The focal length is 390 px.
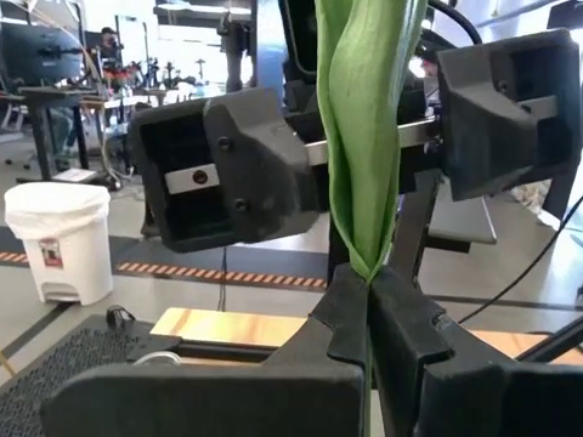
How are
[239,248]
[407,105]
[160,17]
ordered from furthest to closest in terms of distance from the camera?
[160,17]
[239,248]
[407,105]

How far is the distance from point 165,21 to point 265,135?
4892 mm

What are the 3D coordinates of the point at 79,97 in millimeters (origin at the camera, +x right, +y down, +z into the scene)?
(-1876, -1077, 3695)

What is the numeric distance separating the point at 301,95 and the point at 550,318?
8.589ft

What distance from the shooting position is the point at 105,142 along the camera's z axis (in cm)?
412.6

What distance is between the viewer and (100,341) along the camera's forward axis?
1083 millimetres

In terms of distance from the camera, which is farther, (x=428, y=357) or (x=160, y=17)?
(x=160, y=17)

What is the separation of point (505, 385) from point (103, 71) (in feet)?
15.258

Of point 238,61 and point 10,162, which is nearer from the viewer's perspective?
point 238,61

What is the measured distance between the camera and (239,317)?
72.1cm

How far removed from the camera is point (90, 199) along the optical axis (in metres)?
2.085

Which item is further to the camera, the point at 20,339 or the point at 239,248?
the point at 239,248

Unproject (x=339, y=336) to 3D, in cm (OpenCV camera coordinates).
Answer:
(0.8, 2.0, 6.6)

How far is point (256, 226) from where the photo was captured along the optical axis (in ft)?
0.525

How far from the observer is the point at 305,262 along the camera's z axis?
2705 mm

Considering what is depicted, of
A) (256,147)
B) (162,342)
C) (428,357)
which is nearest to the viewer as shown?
(428,357)

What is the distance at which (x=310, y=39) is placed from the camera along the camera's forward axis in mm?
187

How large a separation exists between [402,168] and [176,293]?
2.335 meters

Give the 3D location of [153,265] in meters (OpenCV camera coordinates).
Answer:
(-0.891, 0.307, 2.664)

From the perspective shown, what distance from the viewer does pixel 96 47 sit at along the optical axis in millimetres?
3868

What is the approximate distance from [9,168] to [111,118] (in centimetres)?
136.1

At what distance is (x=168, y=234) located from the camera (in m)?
0.172

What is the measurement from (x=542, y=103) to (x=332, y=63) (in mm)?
125
